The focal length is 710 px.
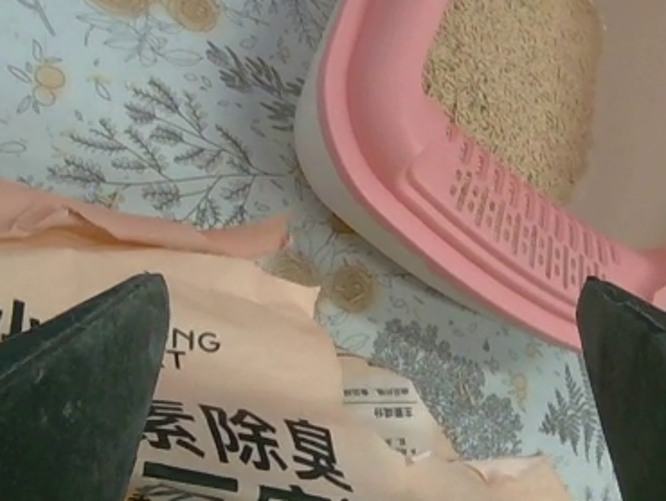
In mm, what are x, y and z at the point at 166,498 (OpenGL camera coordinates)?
(-42, -63, -186)

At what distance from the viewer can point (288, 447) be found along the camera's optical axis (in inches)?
8.50

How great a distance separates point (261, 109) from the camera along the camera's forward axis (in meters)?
0.39

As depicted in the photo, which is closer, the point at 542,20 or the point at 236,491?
the point at 236,491

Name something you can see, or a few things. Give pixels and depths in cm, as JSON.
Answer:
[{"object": "bag", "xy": [269, 438], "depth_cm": 21.3}]

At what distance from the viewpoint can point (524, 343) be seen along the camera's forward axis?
47.0cm

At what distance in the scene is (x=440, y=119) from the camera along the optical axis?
1.121 ft

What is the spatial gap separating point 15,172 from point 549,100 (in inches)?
14.20

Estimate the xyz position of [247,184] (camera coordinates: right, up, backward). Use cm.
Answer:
(-4.5, 3.5, -37.9)

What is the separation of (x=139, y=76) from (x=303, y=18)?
11.1cm

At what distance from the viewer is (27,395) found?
0.314 ft

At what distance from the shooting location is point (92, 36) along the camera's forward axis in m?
0.35

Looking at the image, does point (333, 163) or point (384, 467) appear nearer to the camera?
point (384, 467)

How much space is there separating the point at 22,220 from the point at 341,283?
212 mm

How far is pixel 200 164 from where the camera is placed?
0.37 meters

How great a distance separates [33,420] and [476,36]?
41.9cm

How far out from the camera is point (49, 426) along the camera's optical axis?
10.2cm

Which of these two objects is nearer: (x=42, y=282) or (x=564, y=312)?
(x=42, y=282)
